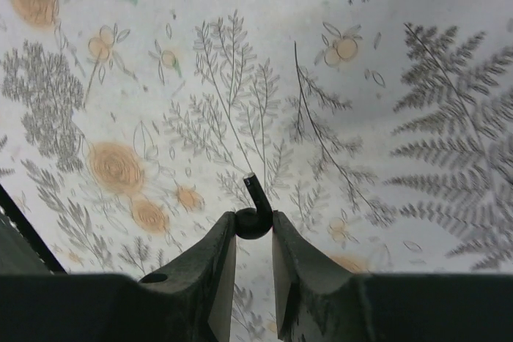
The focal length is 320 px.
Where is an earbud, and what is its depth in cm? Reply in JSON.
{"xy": [253, 220], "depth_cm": 14.4}
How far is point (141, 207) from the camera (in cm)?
22.9
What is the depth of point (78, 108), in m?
0.199
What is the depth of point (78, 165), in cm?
22.2
